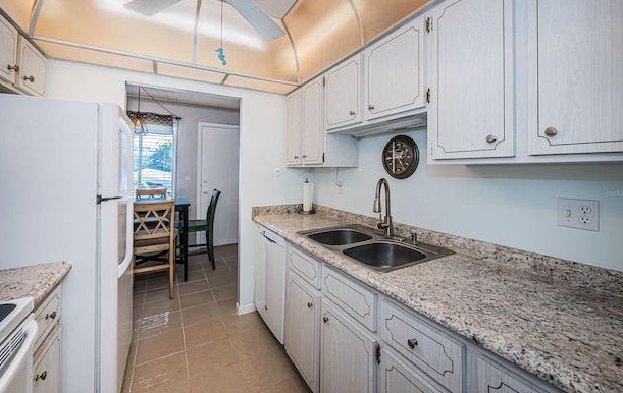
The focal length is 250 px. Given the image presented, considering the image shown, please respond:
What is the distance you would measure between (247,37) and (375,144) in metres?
1.43

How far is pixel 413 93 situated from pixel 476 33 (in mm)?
336

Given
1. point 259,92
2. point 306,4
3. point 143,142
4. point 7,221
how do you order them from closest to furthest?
1. point 7,221
2. point 306,4
3. point 259,92
4. point 143,142

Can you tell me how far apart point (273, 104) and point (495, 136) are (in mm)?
2112

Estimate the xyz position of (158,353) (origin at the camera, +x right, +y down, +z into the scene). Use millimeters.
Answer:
(-1146, 1182, 1908)

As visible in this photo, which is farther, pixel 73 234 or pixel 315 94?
pixel 315 94

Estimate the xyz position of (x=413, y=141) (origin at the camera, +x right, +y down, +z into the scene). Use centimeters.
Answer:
(67, -37, 162)

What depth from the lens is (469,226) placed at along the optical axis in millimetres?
1332

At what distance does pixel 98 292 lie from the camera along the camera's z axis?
4.24 feet

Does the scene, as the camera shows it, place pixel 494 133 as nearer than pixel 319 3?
Yes

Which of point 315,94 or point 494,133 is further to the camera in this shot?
point 315,94

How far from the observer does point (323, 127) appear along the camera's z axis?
2024mm

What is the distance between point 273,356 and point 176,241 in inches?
91.9

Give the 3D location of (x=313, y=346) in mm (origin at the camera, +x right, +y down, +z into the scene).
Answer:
(14, 889, 1488)

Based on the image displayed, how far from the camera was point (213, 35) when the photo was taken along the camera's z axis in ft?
6.67

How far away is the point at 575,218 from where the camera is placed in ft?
3.22

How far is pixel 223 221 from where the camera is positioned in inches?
178

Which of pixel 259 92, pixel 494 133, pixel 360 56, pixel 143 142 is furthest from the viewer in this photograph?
pixel 143 142

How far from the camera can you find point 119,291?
1.44 meters

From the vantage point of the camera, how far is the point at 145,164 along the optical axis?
3.99 metres

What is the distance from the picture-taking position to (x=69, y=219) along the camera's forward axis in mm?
1214

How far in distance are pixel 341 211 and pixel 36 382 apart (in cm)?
197

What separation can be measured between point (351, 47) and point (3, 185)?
6.82 feet
